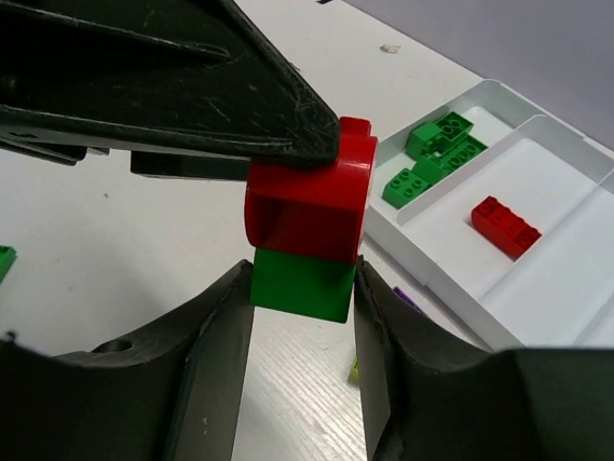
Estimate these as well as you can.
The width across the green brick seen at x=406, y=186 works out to 0.042 m.
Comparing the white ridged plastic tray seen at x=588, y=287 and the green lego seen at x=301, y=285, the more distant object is the white ridged plastic tray.
